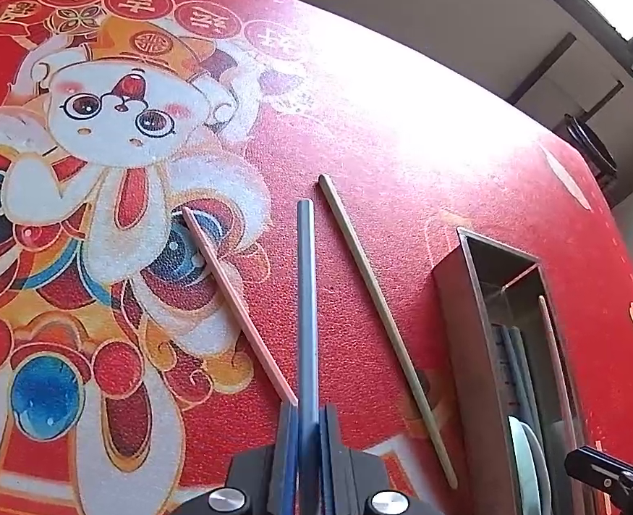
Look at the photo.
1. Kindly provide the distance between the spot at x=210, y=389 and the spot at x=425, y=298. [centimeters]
16.4
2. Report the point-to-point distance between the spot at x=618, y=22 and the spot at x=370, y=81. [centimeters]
159.3
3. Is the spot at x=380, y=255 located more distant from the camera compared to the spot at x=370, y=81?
No
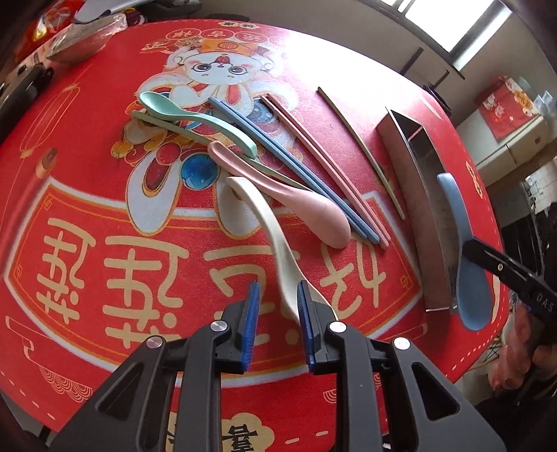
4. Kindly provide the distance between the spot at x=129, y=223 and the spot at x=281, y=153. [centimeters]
14.8
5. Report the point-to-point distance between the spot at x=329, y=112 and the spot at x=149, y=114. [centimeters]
22.4
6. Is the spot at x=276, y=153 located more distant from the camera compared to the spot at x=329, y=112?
No
